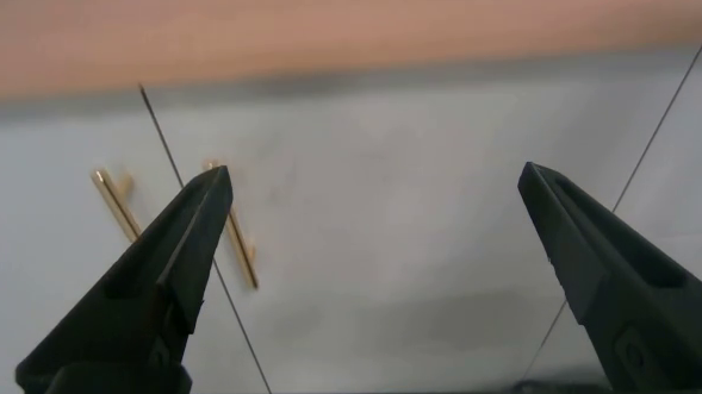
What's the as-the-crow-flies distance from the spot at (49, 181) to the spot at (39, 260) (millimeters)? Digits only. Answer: 101
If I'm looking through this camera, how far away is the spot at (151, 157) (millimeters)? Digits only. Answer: 277
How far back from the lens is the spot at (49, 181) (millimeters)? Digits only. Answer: 280
